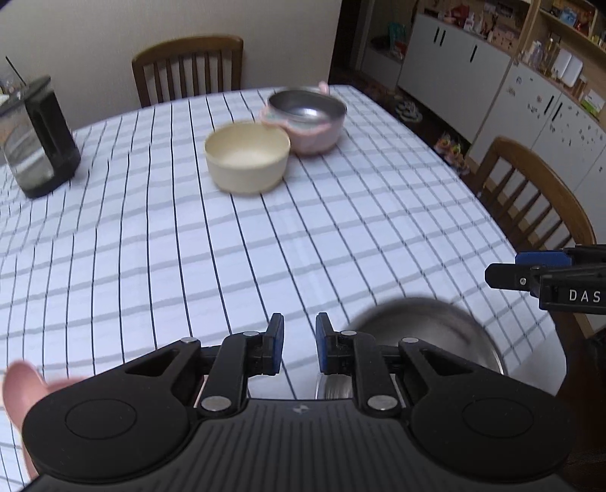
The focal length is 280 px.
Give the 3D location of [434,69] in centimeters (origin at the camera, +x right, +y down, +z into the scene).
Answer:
(111.5, -150.7, 178.1)

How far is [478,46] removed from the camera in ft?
4.30

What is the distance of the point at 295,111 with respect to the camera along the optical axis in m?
0.44

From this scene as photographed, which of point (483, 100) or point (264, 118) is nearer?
point (264, 118)

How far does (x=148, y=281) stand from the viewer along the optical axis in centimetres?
28.0

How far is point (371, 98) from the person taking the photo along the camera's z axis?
2349 millimetres

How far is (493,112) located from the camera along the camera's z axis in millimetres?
1464

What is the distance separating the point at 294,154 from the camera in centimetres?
43.3

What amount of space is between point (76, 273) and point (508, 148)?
3.287ft

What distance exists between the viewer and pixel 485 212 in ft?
1.36

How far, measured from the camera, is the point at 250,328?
0.876 ft

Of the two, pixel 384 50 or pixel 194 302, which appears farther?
pixel 384 50

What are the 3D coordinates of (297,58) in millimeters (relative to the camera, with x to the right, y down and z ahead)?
(-12, -904, 1099)

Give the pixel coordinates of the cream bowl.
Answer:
(245, 155)

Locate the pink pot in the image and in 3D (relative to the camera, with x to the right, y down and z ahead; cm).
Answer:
[314,121], at (2.2, -18.4, 37.1)

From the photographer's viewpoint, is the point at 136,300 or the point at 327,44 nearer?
the point at 136,300

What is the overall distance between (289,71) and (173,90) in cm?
54.6

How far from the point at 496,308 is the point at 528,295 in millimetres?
88

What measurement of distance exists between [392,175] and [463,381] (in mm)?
420
